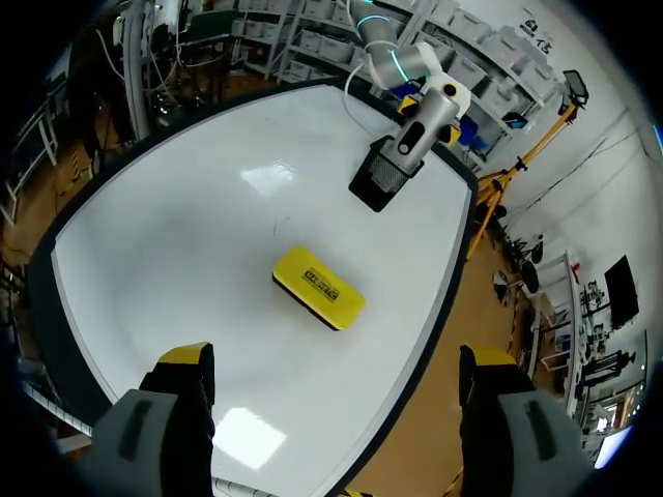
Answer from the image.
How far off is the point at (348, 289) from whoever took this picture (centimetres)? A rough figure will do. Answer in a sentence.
From where the picture was taken, the point at (348, 289) is about 26 cm away.
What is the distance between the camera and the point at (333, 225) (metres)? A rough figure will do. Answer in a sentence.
The distance from the camera to the point at (333, 225) is 0.32 m.
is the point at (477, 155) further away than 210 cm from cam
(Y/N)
N
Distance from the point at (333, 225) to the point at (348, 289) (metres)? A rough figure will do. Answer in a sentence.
The real-world distance between the point at (348, 289) and the point at (333, 225) is approximately 0.11 m.
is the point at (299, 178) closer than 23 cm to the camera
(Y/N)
N
